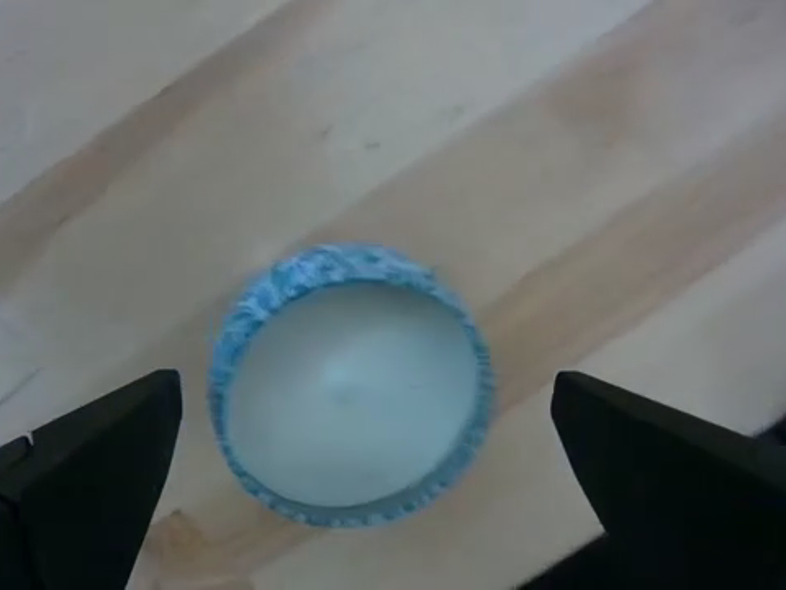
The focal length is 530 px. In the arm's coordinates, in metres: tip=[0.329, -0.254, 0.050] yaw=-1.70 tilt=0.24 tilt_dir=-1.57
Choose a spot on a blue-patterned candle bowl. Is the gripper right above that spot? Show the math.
Blue-patterned candle bowl: pixel (351, 394)
Going straight down, the gripper lands at: (371, 392)
Error right in the picture ≈ -0.005 m
Error up in the picture ≈ -0.001 m
Picture right, in the arm's axes = (cos(yaw), sin(yaw)) = (cos(-1.70), sin(-1.70)) = (-0.129, -0.992)
Picture up, in the arm's axes = (-sin(yaw), cos(yaw)) = (0.992, -0.129)
Move = error right × picture right + error up × picture up = -0.005 × (-0.129, -0.992) + (-0.001) × (0.992, -0.129) = (0.000, 0.005) m
Goal = tip + move = (0.329, -0.254) + (0.000, 0.005) = (0.329, -0.249) m
Distance to move = √(0.000² + 0.005²) = 0.005 m
Lined up (within 0.02 m)? 0.005 < 0.02, so yes
